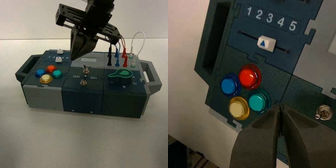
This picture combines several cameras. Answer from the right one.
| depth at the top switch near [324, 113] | 16 centimetres |
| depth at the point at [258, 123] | 10 centimetres |
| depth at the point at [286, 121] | 11 centimetres |
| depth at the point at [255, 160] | 7 centimetres |
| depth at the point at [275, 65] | 19 centimetres |
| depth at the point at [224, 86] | 22 centimetres |
